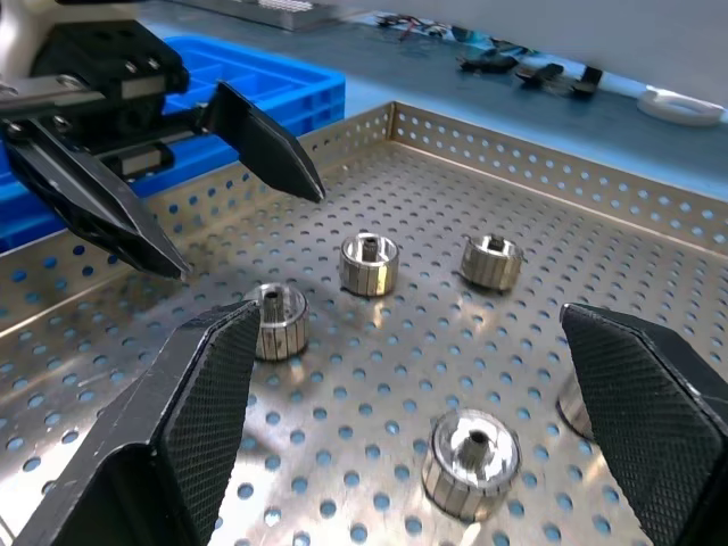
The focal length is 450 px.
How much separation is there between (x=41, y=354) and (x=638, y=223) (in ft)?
1.376

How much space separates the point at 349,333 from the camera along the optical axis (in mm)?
253

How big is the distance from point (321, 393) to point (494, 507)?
0.092 m

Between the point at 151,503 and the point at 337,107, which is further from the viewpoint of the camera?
the point at 337,107

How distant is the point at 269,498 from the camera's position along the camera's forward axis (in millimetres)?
182

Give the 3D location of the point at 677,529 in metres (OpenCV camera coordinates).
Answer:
(0.047, 0.037, 0.064)

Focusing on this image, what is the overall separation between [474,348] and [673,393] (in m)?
0.186

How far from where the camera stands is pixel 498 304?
27.9cm

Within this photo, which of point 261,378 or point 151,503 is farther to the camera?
point 261,378

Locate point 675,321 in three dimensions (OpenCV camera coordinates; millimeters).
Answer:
(198, 30, 276)

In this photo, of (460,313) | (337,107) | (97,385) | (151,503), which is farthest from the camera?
(337,107)

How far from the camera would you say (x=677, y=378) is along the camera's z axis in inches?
2.62

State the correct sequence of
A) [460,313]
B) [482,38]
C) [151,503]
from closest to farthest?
1. [151,503]
2. [460,313]
3. [482,38]

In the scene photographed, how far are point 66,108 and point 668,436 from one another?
191 millimetres

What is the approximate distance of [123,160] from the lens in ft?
0.616

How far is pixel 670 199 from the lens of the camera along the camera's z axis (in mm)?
342

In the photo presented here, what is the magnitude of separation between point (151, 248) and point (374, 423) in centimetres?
12.7

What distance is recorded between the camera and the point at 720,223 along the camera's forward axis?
13.02 inches

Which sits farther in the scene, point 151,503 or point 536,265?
point 536,265

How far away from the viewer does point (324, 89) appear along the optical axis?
0.398m

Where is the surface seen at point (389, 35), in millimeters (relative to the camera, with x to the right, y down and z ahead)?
(65, -465, 877)

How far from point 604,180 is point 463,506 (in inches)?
11.76

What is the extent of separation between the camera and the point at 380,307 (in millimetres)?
270
